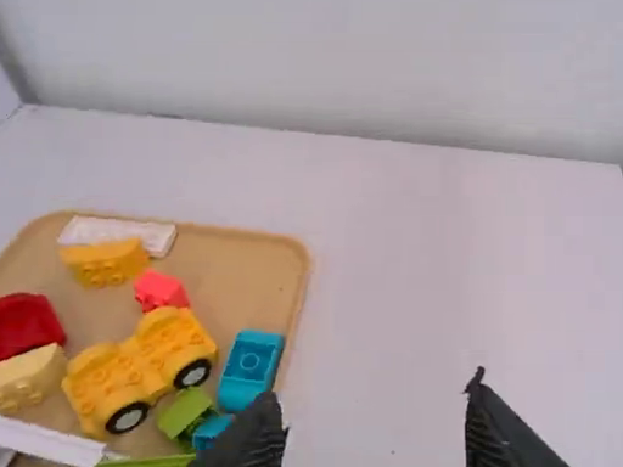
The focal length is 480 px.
Query: How much reach is still needed along the approach axis to get level with the pale yellow brick @ (20, 380)?
Options: 122 millimeters | 173 millimeters
Result: 173 millimeters
Query: What's the distance between the gripper's fingertips and the yellow curved brick @ (105, 263)?
Options: 737 millimeters | 366 millimeters | 519 millimeters | 1047 millimeters
Result: 366 millimeters
Query: Give the distance from the end effector fingertips to the white plate @ (117, 232).
Options: 409 millimeters | 666 millimeters | 1084 millimeters | 1764 millimeters
Result: 409 millimeters
Query: How far must I translate sideways so my jaws align with the pale yellow brick @ (20, 380)?
Options: left 237 millimeters | right 237 millimeters
Result: left 237 millimeters
